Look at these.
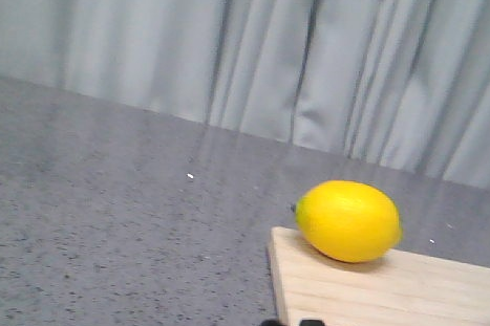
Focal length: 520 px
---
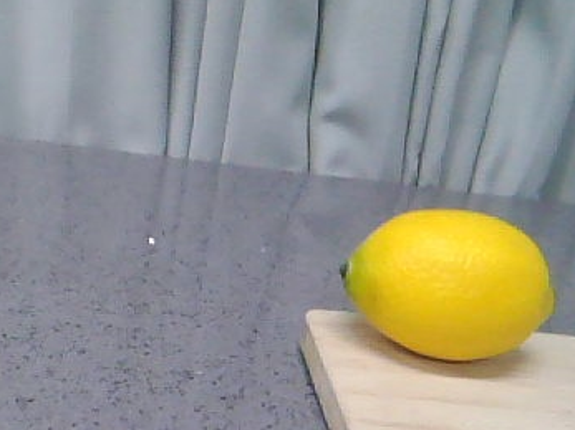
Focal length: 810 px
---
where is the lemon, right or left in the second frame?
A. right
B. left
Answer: A.
